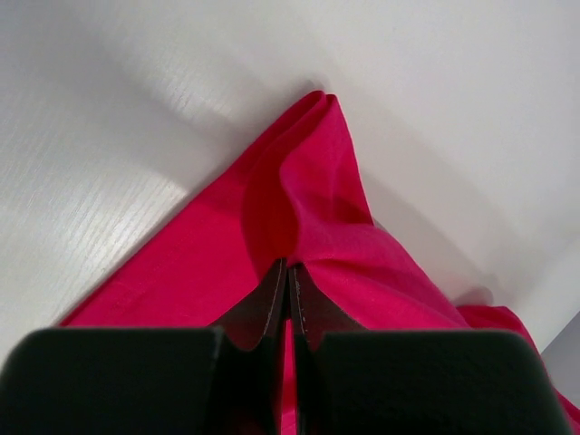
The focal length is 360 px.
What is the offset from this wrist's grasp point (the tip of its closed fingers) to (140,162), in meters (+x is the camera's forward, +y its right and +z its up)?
(0.026, -0.073, 0.047)

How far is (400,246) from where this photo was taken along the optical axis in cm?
30.3

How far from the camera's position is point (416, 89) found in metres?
0.245

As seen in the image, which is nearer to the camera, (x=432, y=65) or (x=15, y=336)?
(x=15, y=336)

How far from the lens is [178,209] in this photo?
0.197 metres

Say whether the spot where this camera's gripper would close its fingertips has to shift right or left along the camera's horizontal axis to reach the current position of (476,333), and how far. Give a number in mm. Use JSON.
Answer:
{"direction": "right", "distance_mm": 19}

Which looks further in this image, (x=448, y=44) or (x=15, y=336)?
(x=448, y=44)

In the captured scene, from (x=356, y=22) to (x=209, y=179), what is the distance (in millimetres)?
121

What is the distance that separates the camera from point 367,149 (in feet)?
0.811

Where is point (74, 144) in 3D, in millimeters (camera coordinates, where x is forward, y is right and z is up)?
(158, -97, 35)

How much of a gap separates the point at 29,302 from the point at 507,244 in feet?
1.574

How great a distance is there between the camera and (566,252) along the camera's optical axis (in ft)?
1.873

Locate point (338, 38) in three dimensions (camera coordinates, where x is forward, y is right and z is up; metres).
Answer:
(0.197, 0.026, 0.103)

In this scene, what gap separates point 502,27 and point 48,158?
0.305 metres

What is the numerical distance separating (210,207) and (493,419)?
0.190 m

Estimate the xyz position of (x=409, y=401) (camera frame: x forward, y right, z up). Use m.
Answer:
(0.030, 0.010, -0.015)

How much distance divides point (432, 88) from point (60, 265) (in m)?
0.259

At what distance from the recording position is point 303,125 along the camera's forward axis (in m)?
0.205

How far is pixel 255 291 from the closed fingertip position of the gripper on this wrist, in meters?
0.045

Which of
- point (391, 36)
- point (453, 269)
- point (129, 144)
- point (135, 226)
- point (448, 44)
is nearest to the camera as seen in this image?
point (129, 144)

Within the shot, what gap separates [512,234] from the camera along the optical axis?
43.1 centimetres

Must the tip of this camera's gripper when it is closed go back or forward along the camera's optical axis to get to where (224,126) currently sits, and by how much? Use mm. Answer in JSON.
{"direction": "forward", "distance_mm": 38}

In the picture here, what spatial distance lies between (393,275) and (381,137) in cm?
11.1

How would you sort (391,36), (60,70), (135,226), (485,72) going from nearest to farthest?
(60,70) → (135,226) → (391,36) → (485,72)

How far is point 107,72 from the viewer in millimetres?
151

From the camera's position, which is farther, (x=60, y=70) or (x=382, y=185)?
(x=382, y=185)

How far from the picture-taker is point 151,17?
149 millimetres
